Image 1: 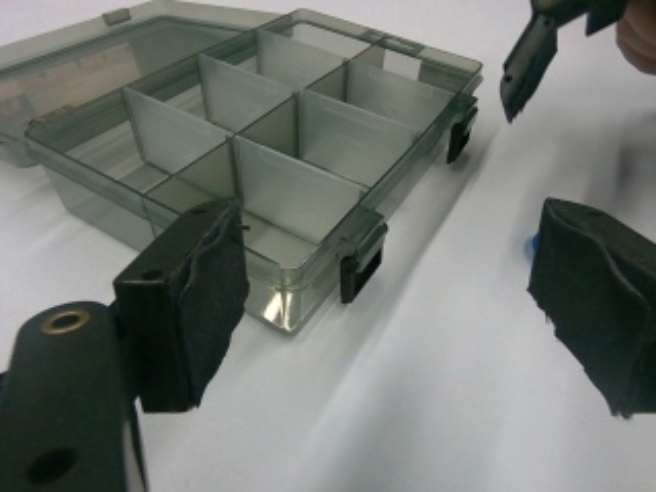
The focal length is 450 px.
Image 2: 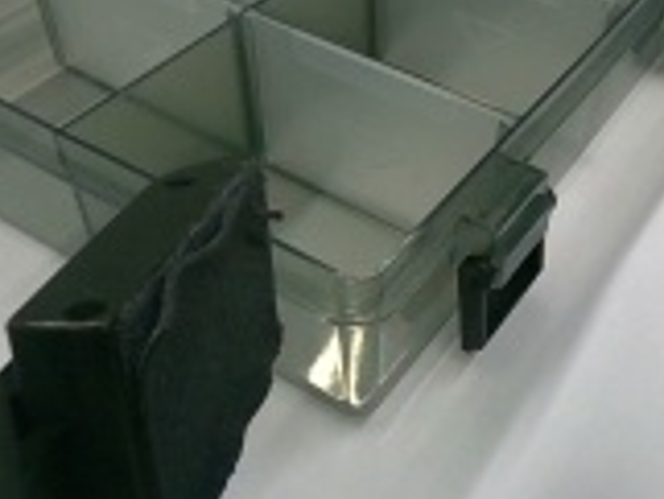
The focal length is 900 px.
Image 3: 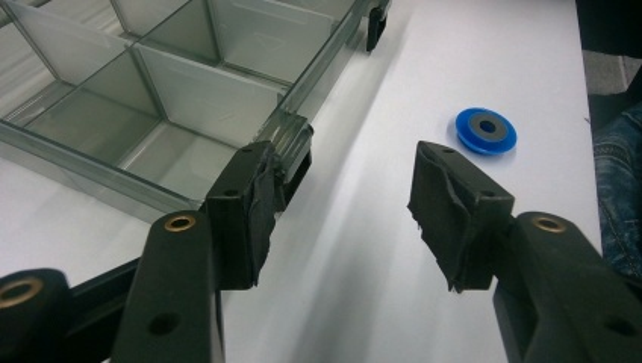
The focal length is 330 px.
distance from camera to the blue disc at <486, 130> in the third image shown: 160 mm
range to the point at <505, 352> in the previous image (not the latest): 176 mm
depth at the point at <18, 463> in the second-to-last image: 69 mm
